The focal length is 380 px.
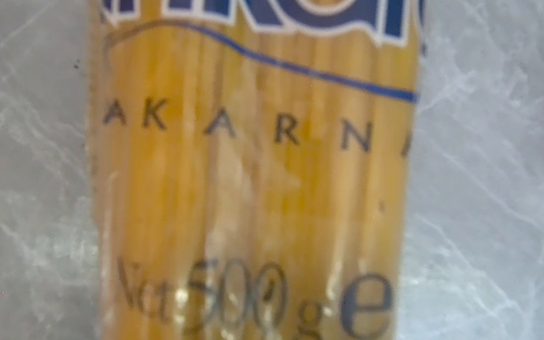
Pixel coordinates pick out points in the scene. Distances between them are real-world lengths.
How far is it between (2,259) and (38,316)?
0.02 m

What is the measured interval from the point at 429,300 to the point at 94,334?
86 mm

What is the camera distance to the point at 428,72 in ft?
0.32

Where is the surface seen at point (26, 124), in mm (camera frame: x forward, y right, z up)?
(92, -63, 11)

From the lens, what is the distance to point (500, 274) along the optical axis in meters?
0.10

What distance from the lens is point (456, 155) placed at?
3.86 inches

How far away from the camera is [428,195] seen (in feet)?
0.32

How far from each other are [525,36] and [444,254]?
53mm

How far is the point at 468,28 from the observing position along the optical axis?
0.314ft

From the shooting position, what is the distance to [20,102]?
0.09m

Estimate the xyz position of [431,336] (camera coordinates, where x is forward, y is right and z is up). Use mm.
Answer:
(102, 39, -39)

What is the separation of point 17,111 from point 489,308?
0.417 feet

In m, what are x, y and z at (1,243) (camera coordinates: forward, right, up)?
(0.094, -0.070, -0.018)

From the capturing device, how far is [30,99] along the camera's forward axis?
9.2cm

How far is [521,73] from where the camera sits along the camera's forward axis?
0.319 ft

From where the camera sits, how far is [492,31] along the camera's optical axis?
96 millimetres

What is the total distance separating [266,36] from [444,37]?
56 mm
